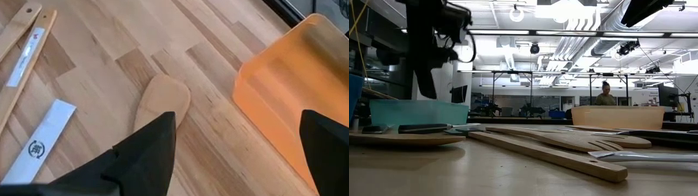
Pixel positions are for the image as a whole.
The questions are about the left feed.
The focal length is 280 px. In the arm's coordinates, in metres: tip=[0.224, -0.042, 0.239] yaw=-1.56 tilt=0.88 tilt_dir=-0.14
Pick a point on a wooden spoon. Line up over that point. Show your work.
Wooden spoon: at (161, 100)
Spot straight below the gripper: (186, 191)
Offset right in the image: about -0.040 m
Offset up in the image: about 0.111 m
Image right, in the arm's axes = (cos(yaw), sin(yaw)) = (cos(-1.56), sin(-1.56)) = (0.011, -1.000)
Image up, in the arm's axes = (-sin(yaw), cos(yaw)) = (1.000, 0.011)
Move = offset right * image right + offset up * image up = -0.040 * (0.011, -1.000) + 0.111 * (1.000, 0.011) = (0.111, 0.041) m
New position = tip + move = (0.224, -0.042) + (0.111, 0.041) = (0.335, -0.001) m
Length of the move = sqrt(0.111^2 + 0.041^2) = 0.118 m
Lined up before the move (within 0.02 m)? 0.118 >= 0.02, so no
